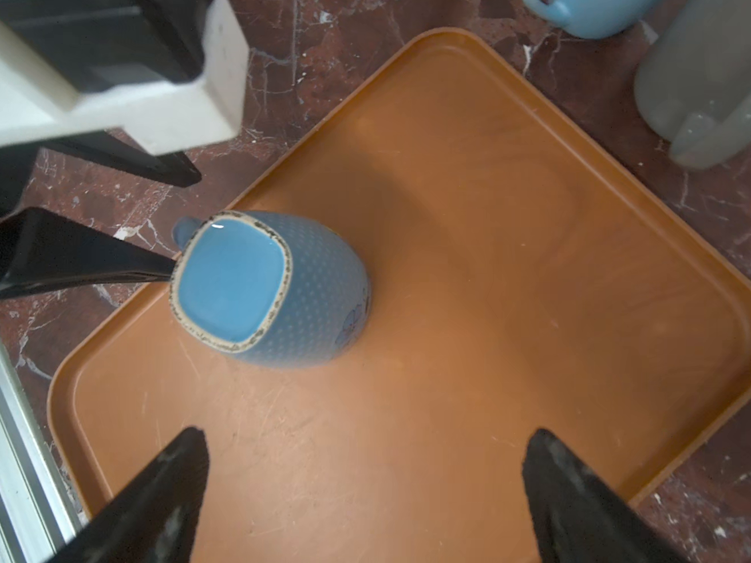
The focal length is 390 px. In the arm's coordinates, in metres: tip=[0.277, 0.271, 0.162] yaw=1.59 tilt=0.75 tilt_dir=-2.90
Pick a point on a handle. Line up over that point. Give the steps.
Handle: at (708, 142)
Spot straight below the gripper: (403, 378)
Offset right in the picture ~ 0.141 m
Offset up in the picture ~ 0.099 m
Picture right, in the arm's axes = (cos(yaw), sin(yaw)) = (cos(1.59), sin(1.59)) = (-0.019, 1.000)
Picture up, in the arm's axes = (-sin(yaw), cos(yaw)) = (-1.000, -0.019)
Move = offset right * picture right + offset up * picture up = 0.141 * (-0.019, 1.000) + 0.099 * (-1.000, -0.019) = (-0.102, 0.139) m
Goal = tip + move = (0.277, 0.271) + (-0.102, 0.139) = (0.175, 0.410) m
Length of the move = sqrt((-0.102)**2 + 0.139**2) = 0.172 m
Lined up to begin with (within 0.02 m)? 0.172 >= 0.02, so no
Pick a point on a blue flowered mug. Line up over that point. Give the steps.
Blue flowered mug: at (269, 292)
Spot straight below the gripper: (403, 378)
Offset right in the picture ~ -0.041 m
Offset up in the picture ~ 0.040 m
Picture right, in the arm's axes = (cos(yaw), sin(yaw)) = (cos(1.59), sin(1.59)) = (-0.019, 1.000)
Picture up, in the arm's axes = (-sin(yaw), cos(yaw)) = (-1.000, -0.019)
Move = offset right * picture right + offset up * picture up = -0.041 * (-0.019, 1.000) + 0.040 * (-1.000, -0.019) = (-0.039, -0.042) m
Goal = tip + move = (0.277, 0.271) + (-0.039, -0.042) = (0.238, 0.229) m
Length of the move = sqrt((-0.039)**2 + (-0.042)**2) = 0.057 m
Lined up to begin with (within 0.02 m)? 0.057 >= 0.02, so no
